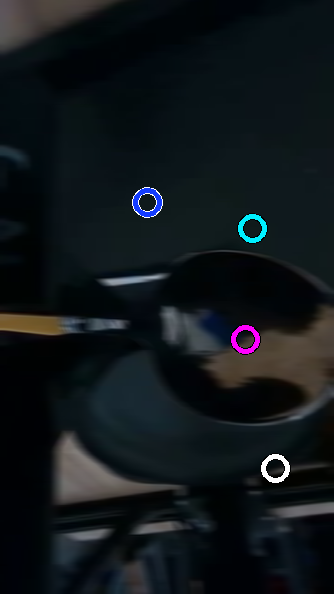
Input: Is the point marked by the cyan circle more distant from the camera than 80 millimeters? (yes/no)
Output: yes
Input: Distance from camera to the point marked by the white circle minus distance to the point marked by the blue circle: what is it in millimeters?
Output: 152
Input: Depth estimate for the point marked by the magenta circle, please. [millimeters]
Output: 111
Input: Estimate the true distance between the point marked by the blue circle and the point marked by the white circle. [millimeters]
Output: 330
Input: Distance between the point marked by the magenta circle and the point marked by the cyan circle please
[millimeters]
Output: 116
